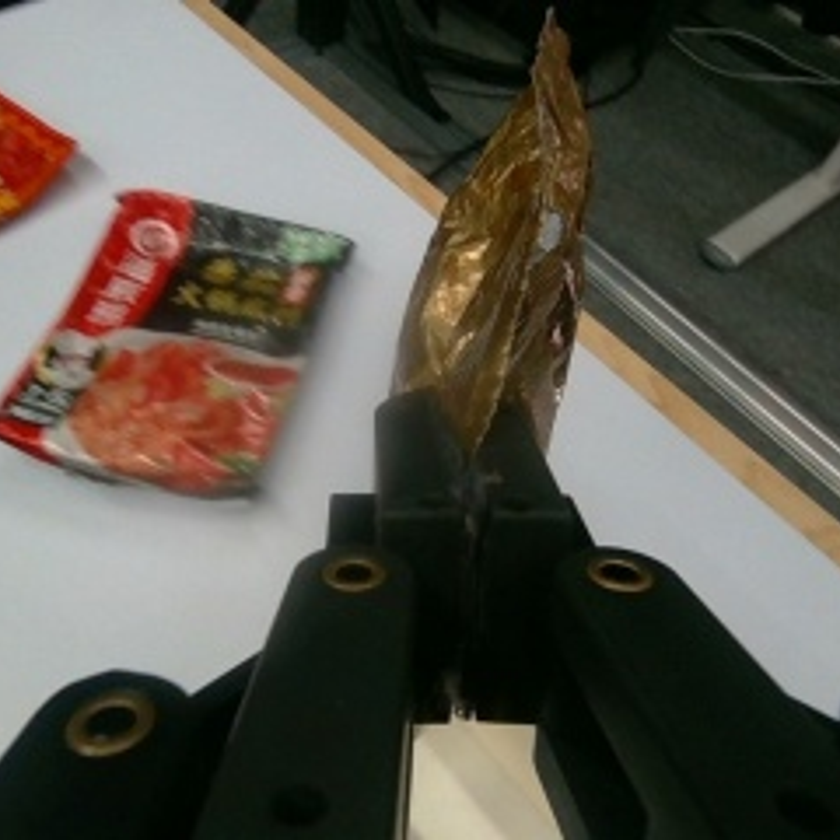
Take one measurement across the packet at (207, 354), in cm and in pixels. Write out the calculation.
True size ≈ 13.8 cm
Edges: (72, 300), (293, 388)
Apparent size = √((293 - 72)² + (388 - 300)²) = 238 px
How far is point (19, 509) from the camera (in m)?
0.391
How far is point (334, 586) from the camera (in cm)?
7.1
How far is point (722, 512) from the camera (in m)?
0.425
